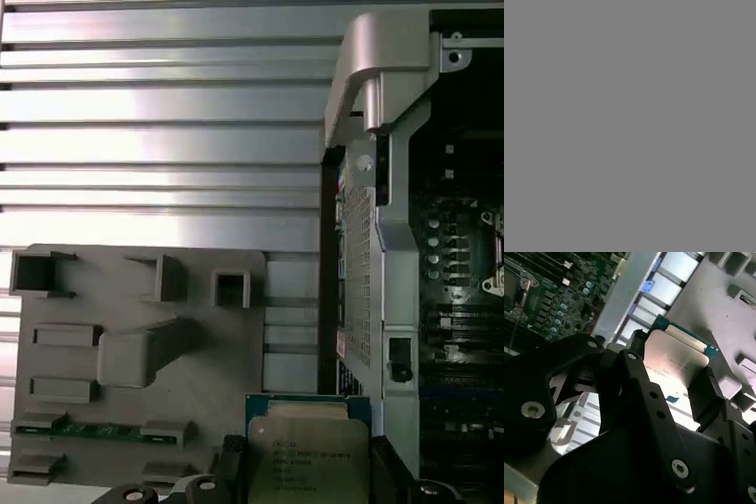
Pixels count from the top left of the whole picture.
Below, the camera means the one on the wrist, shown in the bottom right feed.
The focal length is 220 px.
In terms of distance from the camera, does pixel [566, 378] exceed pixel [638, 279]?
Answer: no
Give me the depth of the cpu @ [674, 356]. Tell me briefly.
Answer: 14.3 centimeters, roughly.
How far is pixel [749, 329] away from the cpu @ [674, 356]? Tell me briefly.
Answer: 24.9 centimeters or so.
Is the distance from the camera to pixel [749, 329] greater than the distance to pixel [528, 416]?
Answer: yes
